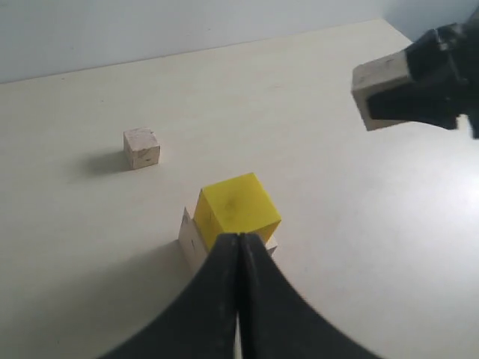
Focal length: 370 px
> Tapping the small wood cube at column 140, row 142 on its left edge sends it which way, toward the centre or away from the centre of the image?
toward the centre
> Suppose the image is mirrored across its vertical midline. Is the small wood cube at column 140, row 142 then left or right of centre?
right
